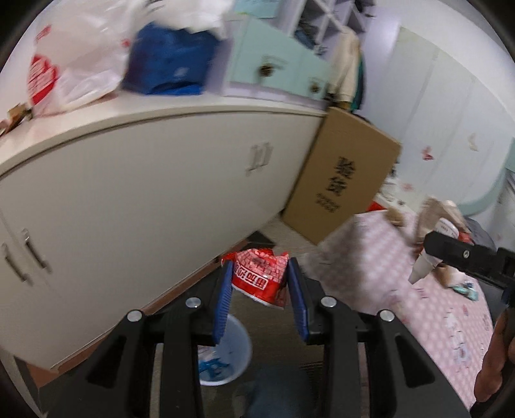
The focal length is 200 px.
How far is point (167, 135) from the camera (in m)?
0.36
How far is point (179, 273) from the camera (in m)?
0.73
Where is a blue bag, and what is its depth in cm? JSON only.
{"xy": [169, 61], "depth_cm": 35.8}
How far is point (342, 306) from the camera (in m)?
0.07
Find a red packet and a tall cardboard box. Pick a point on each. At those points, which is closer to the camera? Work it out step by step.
Red packet: at (258, 275), depth: about 10.9 cm
Tall cardboard box: at (349, 163), depth: about 95.7 cm
Compare the depths: 10.9 < 95.7
Closer to the camera: red packet
